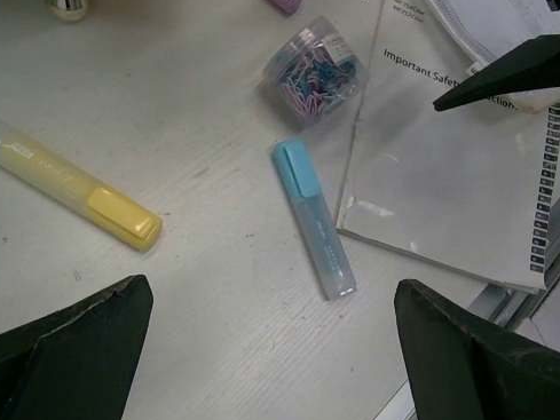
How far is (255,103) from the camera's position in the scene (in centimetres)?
33.6

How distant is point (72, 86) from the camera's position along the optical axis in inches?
11.70

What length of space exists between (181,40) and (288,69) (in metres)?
0.08

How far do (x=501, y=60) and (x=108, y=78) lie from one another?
0.25 m

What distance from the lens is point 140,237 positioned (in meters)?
0.27

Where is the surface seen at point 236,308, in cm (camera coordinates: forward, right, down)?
(29.4, -2.9, 6.5)

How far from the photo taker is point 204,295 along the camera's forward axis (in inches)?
11.40

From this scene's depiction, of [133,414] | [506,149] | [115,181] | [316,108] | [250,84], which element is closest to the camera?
[133,414]

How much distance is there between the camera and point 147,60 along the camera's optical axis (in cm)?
31.8

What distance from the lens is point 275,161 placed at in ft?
1.08

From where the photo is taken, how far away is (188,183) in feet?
1.00

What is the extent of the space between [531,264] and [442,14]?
0.730ft

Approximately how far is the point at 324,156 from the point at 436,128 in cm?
10.5

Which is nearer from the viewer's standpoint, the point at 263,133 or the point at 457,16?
the point at 263,133

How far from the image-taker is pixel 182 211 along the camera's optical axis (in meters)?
0.30

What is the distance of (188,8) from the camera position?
33.8 centimetres

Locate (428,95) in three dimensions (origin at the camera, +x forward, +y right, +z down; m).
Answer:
(0.384, 0.126, -0.096)

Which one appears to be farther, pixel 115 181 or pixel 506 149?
pixel 506 149

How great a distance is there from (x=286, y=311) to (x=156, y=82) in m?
0.18

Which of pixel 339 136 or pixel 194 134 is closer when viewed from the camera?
pixel 194 134

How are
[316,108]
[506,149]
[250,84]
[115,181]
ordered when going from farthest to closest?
1. [506,149]
2. [250,84]
3. [316,108]
4. [115,181]

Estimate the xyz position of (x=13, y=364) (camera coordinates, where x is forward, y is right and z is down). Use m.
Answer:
(0.077, -0.047, 0.027)

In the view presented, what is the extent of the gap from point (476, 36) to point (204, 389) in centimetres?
35.4
